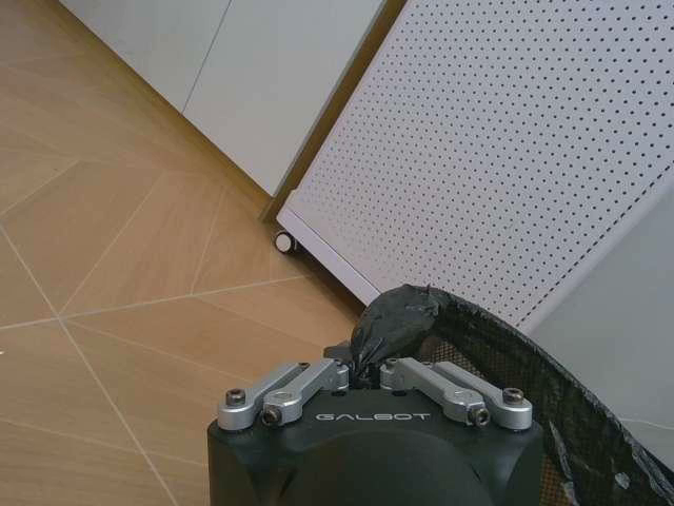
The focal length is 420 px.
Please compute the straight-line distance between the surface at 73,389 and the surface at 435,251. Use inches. Around 23.4 in, point to point.
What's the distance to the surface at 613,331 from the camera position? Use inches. About 42.9 in.
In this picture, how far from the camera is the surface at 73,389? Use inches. The camera is 17.5 in from the surface at 73,389.
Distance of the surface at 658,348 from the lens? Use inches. 41.0 in or so.
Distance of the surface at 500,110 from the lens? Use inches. Its depth is about 27.8 in.
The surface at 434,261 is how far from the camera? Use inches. It's 30.7 in away.
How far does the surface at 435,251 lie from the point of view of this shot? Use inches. Around 30.6 in.
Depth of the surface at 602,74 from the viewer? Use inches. 24.8 in from the camera.
